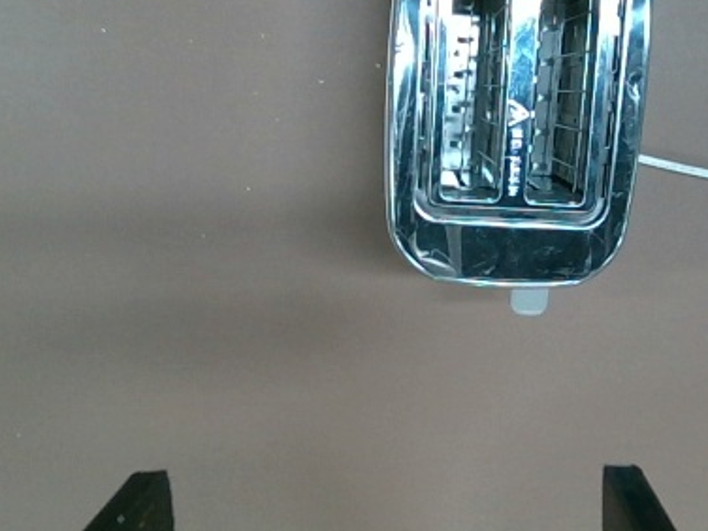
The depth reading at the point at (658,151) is 59 centimetres.
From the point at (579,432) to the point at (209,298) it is 35 centimetres.
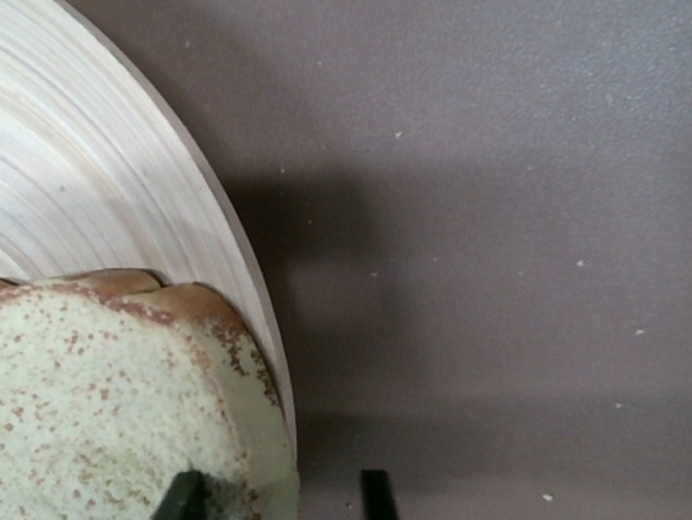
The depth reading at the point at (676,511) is 18 centimetres.
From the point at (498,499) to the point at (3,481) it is 16 centimetres.
